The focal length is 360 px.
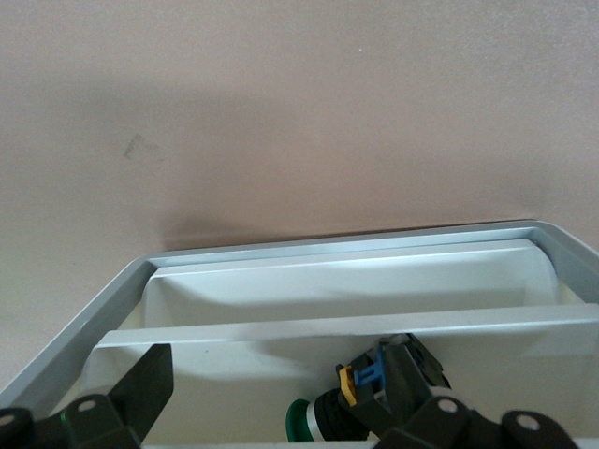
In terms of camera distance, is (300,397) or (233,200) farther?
(233,200)

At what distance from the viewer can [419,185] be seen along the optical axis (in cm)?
23.3

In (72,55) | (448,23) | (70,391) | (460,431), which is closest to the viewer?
(460,431)

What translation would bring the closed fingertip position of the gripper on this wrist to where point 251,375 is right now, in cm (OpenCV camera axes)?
(-1.6, 1.5, 2.5)

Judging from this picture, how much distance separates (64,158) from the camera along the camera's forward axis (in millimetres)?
248

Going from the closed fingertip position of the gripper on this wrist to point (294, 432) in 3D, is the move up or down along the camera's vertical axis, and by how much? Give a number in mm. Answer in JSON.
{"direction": "down", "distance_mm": 37}

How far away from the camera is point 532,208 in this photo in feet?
0.76

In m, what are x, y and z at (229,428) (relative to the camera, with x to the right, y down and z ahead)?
(-0.042, 0.116, 0.208)

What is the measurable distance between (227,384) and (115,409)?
92 mm

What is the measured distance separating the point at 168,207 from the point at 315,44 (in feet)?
0.48

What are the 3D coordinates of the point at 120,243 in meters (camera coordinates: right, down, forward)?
(-0.138, 0.012, 0.274)

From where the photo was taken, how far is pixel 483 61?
0.652ft

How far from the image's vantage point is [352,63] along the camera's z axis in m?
0.21

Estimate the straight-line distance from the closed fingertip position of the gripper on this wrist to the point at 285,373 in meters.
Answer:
0.03

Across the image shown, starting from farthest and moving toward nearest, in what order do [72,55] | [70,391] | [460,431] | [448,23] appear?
1. [72,55]
2. [448,23]
3. [70,391]
4. [460,431]

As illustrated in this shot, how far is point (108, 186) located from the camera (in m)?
0.25

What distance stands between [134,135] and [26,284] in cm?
17.4

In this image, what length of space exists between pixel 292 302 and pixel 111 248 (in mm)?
146

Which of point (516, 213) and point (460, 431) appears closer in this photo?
point (460, 431)

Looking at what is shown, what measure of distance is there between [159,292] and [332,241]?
0.404ft

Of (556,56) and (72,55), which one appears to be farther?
(72,55)

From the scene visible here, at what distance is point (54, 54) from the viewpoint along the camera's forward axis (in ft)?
0.72

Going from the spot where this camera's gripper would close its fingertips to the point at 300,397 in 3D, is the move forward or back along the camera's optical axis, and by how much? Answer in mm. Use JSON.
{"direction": "forward", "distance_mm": 29}

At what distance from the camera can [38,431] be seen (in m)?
0.10

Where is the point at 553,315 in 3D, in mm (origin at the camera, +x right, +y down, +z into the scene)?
(114, 40, 163)

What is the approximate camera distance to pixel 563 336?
0.530 feet

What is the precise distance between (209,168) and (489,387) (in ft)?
0.67
